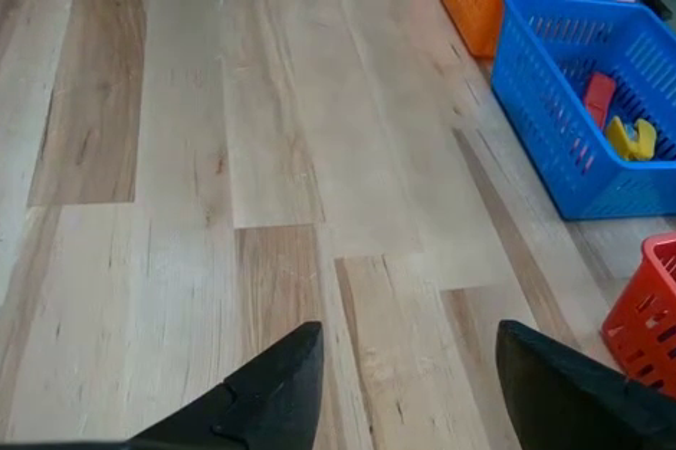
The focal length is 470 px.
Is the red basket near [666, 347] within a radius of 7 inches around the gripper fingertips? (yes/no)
yes
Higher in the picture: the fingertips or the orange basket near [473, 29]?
the orange basket near [473, 29]
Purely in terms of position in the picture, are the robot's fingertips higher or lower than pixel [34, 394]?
higher
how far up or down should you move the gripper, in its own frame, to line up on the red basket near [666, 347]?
down 1.6 inches
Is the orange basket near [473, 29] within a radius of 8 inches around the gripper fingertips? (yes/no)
no
